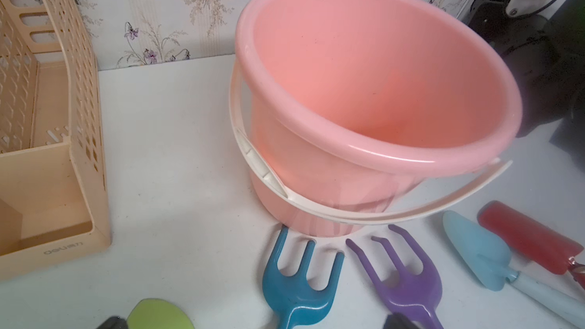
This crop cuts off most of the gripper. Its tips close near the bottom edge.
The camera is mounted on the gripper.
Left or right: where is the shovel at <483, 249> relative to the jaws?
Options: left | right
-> right
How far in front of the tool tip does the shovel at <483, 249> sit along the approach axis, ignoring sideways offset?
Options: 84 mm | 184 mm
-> 184 mm
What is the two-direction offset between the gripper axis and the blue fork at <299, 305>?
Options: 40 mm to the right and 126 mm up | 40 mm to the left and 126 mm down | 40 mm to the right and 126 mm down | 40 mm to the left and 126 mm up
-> 40 mm to the right and 126 mm down
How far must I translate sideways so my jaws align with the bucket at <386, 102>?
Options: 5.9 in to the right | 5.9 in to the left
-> 5.9 in to the right
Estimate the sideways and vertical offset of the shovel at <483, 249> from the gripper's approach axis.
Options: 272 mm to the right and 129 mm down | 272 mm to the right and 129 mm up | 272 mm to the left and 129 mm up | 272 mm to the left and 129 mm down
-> 272 mm to the right and 129 mm down
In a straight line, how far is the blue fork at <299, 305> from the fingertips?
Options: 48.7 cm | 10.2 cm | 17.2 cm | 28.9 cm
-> 17.2 cm
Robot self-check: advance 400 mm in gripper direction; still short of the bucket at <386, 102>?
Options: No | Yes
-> No
